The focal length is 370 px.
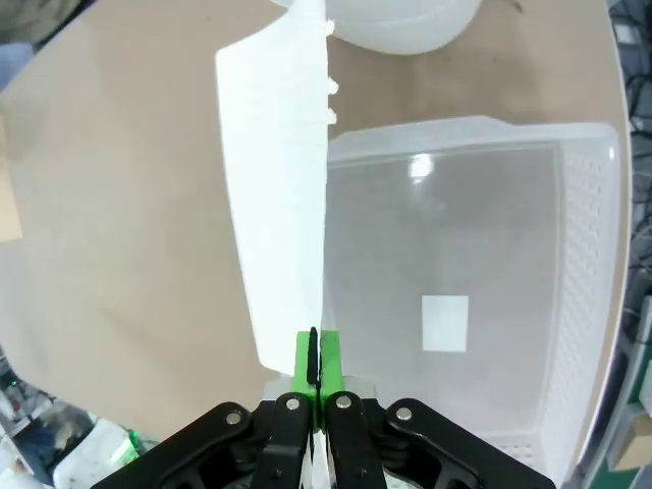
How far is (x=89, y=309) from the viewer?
434 mm

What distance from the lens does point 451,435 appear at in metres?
0.082

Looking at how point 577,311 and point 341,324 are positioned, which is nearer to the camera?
point 577,311

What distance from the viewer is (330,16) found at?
21.9 cm

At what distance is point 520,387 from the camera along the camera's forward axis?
27.2cm

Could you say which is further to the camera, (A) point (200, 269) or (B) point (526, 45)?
(A) point (200, 269)

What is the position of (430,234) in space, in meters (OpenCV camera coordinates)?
(0.074, -0.013, 0.257)

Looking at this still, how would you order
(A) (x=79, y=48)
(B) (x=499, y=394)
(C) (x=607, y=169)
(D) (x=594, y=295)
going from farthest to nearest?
(A) (x=79, y=48)
(B) (x=499, y=394)
(D) (x=594, y=295)
(C) (x=607, y=169)

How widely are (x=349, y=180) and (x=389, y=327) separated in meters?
0.121

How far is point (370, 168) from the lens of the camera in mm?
254

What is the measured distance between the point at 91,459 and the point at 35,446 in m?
2.178

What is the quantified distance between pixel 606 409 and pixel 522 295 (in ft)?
4.110

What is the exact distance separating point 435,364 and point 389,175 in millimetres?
158

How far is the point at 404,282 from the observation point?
0.905 feet

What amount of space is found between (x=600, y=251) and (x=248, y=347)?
1.019 ft

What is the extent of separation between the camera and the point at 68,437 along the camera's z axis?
2249mm

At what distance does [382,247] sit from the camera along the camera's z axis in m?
0.272

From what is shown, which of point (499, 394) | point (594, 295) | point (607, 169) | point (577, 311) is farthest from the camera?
point (499, 394)

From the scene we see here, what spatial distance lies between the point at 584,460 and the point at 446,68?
162.2cm

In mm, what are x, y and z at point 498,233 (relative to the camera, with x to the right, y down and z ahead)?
(121, -14, 240)

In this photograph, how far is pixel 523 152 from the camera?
0.216 m

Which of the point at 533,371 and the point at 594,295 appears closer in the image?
the point at 594,295

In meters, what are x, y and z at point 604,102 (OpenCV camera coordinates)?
(0.189, -0.103, 0.185)
